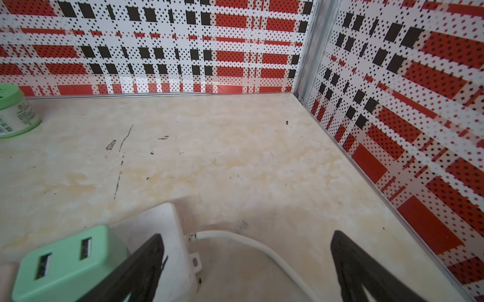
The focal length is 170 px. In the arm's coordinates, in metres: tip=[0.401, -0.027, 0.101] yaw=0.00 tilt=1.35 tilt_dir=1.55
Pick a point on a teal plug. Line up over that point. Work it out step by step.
Teal plug: pixel (63, 268)
Going straight down, the gripper lands at: (235, 289)
Gap right in the picture ≈ -0.097 m
Gap up in the picture ≈ -0.009 m (as if seen from straight overhead; perspective puts the point's pixel above the landing spot)
Picture right, in the arm's axes = (cos(yaw), sin(yaw)) = (cos(0.00), sin(0.00)) = (1.000, 0.000)
Picture up, in the arm's axes = (-sin(yaw), cos(yaw)) = (0.000, 1.000)
Move = gap right · picture right + gap up · picture up = -0.097 · (1.000, 0.000) + (-0.009) · (0.000, 1.000) = (-0.097, -0.009) m
Goal = tip + move = (0.401, -0.027) + (-0.097, -0.009) = (0.304, -0.036) m
Distance to move = √((-0.097)² + (-0.009)²) = 0.097 m
Lined up to begin with (within 0.02 m)? 0.097 ≥ 0.02, so no
